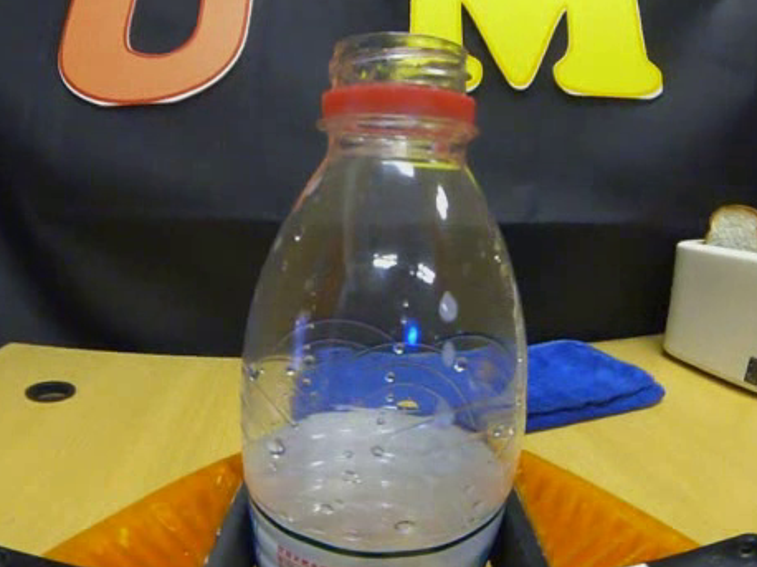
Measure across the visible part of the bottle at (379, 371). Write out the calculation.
Real size ≈ 5.5 cm
Edges: (243, 371), (524, 371)
Size in the image = 524 − 243 = 281 px
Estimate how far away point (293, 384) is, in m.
0.091
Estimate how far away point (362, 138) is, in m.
0.095
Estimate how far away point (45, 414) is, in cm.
36.2
